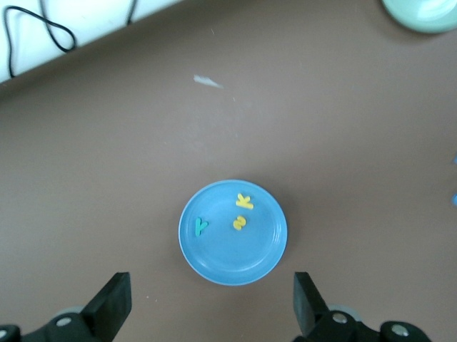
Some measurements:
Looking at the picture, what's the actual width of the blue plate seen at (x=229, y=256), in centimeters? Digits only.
19.7
